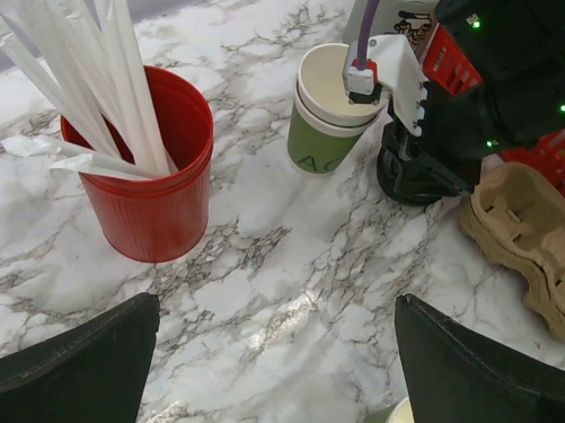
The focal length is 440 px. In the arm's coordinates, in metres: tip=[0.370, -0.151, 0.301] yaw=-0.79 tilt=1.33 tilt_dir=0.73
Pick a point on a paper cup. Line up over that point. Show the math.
Paper cup: at (319, 80)
Spot straight below the gripper: (226, 403)
Error right in the image ≈ 0.061 m
Error up in the image ≈ 0.268 m
Image right, in the arm's axes = (cos(yaw), sin(yaw)) = (cos(-0.79), sin(-0.79)) = (0.704, -0.710)
Image up, in the arm's axes = (-sin(yaw), cos(yaw)) = (0.710, 0.704)
Move = error right × image right + error up × image up = 0.061 × (0.704, -0.710) + 0.268 × (0.710, 0.704) = (0.233, 0.145) m
Goal = tip + move = (0.370, -0.151) + (0.233, 0.145) = (0.603, -0.006) m
Length of the move = √(0.233² + 0.145²) = 0.274 m
Already lined up (within 0.02 m)? 0.274 ≥ 0.02, so no
